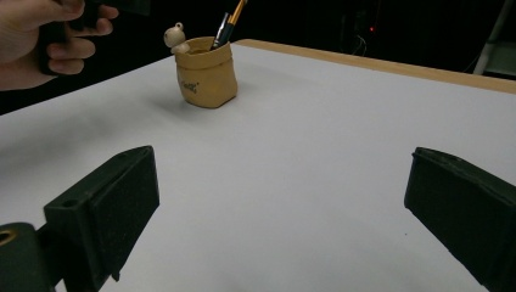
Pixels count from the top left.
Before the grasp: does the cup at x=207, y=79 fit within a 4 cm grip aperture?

No

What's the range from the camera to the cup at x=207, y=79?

13.3 in

